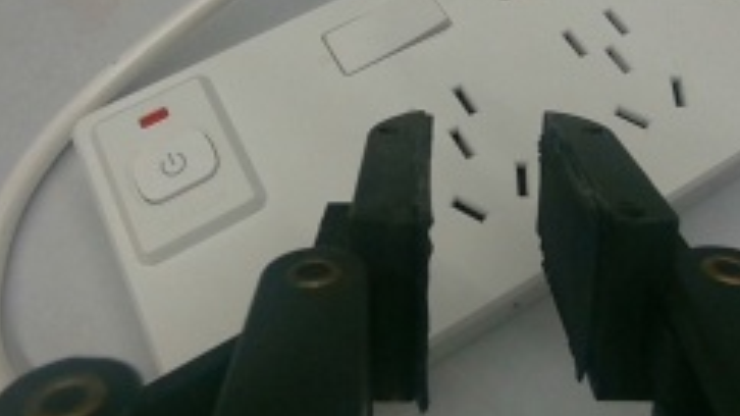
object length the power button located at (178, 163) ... 1.8 cm
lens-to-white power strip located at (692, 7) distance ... 16.7 cm
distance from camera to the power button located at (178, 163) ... 14.7 cm
